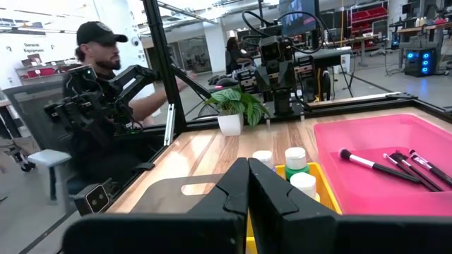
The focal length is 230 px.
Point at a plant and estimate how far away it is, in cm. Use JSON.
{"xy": [236, 102], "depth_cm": 64.8}
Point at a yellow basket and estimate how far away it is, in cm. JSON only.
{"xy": [323, 184], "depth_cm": 31.2}
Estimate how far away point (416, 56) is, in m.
4.015
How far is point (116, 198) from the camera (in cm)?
48.0
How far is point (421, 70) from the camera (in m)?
3.967
